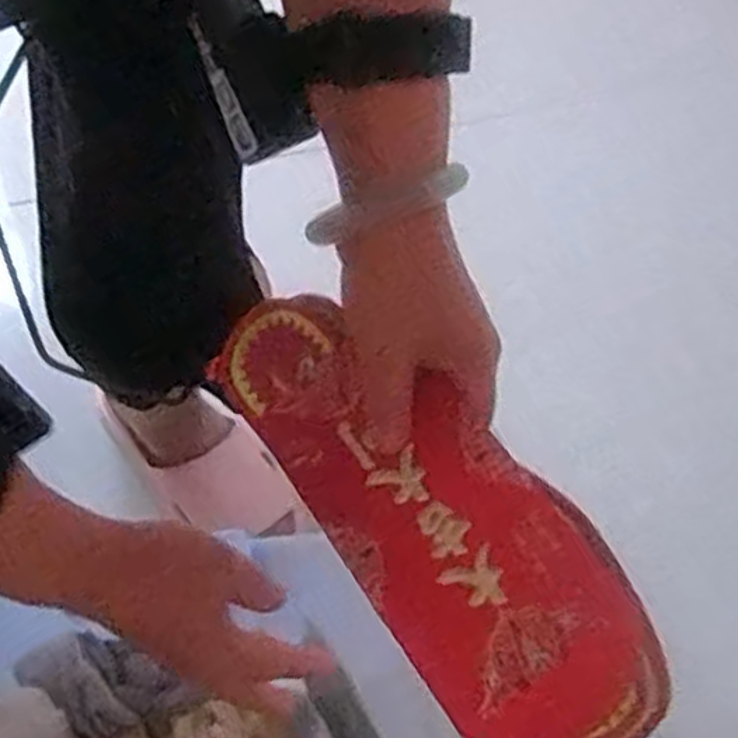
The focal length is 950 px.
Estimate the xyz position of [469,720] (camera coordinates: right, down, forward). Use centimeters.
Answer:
(3.9, 13.9, 37.9)

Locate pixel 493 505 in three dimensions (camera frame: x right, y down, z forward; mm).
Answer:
(51, 56, 394)

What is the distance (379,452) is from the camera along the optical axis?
0.42m

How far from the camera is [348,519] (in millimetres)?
420

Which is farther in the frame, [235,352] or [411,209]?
[235,352]

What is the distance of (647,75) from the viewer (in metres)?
1.50

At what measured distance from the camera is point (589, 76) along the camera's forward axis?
5.052 feet

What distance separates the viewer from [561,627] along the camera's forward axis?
14.68 inches

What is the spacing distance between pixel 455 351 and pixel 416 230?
2.09 inches

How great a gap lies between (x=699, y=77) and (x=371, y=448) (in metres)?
1.25

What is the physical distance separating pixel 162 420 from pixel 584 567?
499mm

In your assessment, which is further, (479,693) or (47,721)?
(47,721)

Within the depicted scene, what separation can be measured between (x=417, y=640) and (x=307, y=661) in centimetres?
8.1

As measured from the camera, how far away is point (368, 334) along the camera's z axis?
41.6cm

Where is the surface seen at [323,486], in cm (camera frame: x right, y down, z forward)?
(-2.1, 5.3, 42.9)

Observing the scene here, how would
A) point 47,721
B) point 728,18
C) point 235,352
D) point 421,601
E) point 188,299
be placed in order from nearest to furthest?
point 421,601
point 235,352
point 47,721
point 188,299
point 728,18

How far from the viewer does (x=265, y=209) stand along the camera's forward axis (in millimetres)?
759

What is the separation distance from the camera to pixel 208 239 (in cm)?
64.4

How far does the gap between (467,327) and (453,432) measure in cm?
4.5

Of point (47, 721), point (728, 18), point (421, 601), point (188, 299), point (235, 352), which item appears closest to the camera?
point (421, 601)

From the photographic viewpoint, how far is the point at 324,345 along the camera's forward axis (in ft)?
1.44

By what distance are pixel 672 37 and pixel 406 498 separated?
1306 mm

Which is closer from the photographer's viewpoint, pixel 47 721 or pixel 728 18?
pixel 47 721
